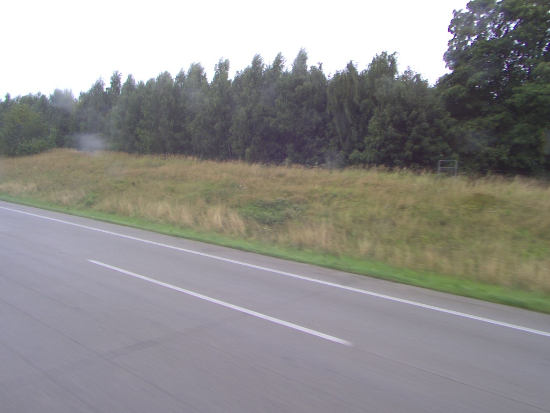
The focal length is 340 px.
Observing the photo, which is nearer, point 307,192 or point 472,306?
point 472,306

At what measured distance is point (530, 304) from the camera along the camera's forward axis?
8.85 metres

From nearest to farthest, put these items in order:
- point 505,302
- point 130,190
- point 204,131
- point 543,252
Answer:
point 505,302
point 543,252
point 130,190
point 204,131

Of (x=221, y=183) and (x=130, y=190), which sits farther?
(x=130, y=190)

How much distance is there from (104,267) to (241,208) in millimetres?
13942

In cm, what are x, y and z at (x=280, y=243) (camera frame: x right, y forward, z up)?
(28, 1667, -175)

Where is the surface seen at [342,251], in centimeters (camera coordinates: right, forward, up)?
(305, 1523, -196)

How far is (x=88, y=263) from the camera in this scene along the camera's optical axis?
732 centimetres

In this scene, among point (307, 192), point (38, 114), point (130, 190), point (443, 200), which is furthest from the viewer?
point (38, 114)

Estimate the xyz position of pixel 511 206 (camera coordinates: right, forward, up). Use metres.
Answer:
(12.02, 17.22, 0.00)

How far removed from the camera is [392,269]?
11.5 m

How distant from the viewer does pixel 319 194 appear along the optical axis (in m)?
21.6

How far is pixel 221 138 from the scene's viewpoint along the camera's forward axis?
43942 millimetres

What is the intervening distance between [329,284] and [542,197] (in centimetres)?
1661

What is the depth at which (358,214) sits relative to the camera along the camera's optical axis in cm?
1769

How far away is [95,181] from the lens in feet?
104

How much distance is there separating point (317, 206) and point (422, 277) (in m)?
9.11

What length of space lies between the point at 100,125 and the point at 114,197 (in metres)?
45.0

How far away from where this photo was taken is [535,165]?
31303 mm

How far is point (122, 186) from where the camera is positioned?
28.1 meters

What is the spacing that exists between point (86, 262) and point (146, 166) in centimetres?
3091

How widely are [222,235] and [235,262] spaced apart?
328 inches

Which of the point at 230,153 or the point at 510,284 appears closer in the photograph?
the point at 510,284
